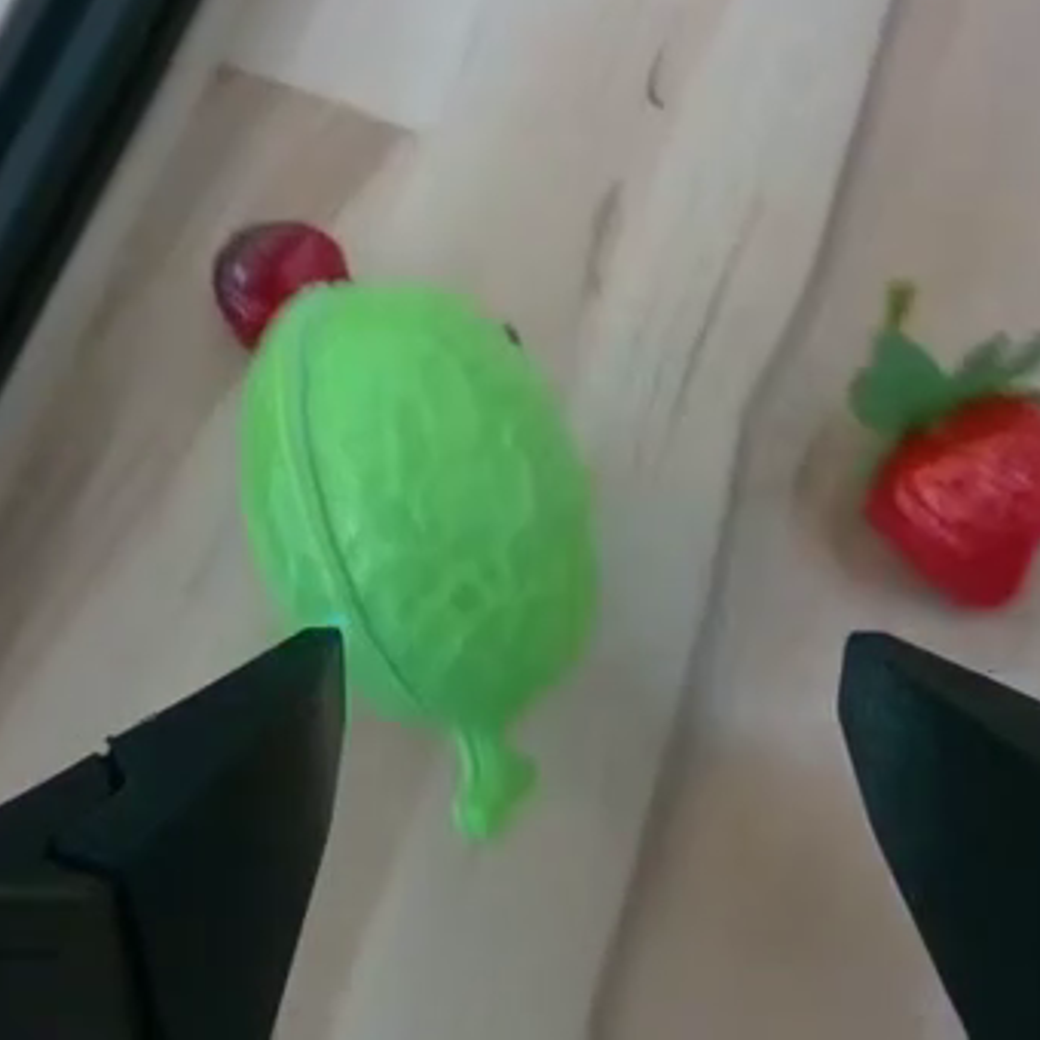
Could you tell me the width of the lime-green fruit @ (417,521)?
[a] 32 millimetres
[b] 48 millimetres
[b]
Along the viewing direction, how far away is the lime-green fruit @ (417,521)?
[a] 137 millimetres
[b] 271 millimetres
[a]
Need to know how long the lime-green fruit @ (417,521) is before moving on.
[a] 70 millimetres
[b] 32 millimetres
[a]
